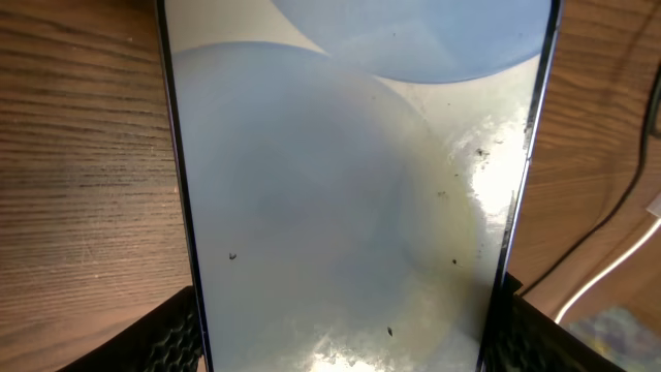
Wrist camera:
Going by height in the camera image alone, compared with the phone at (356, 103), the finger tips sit lower.
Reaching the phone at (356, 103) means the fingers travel 0.6 centimeters to the right, 5.8 centimeters up and 0.6 centimeters back.
